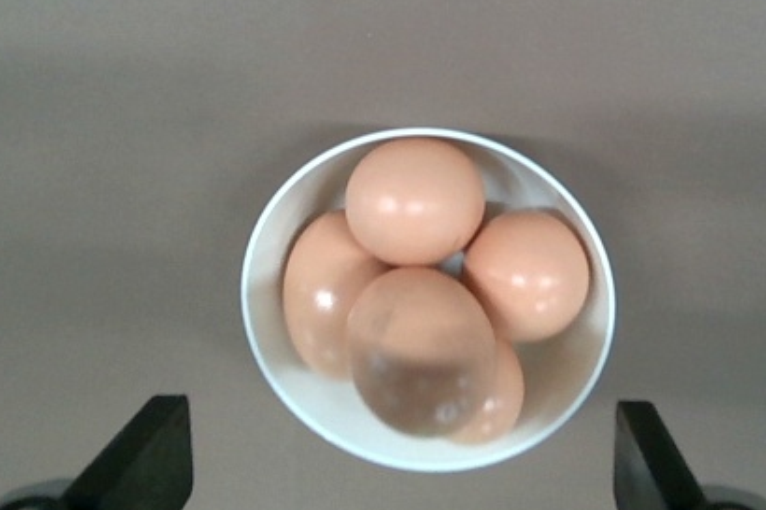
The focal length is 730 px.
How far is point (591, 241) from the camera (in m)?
0.230
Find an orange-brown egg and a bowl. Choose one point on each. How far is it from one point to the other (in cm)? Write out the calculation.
Orange-brown egg: pixel (524, 262), depth ≈ 22.4 cm
Bowl: pixel (561, 365), depth ≈ 24.4 cm
Offset across the image ≈ 4.0 cm
Depth offset = 24.4 − 22.4 = 2.0 cm
Total distance = √(offset across the image² + depth offset²) = √(4.0² + 2.0²) = 4.5 cm
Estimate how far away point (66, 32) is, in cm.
26.0
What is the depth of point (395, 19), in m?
0.252
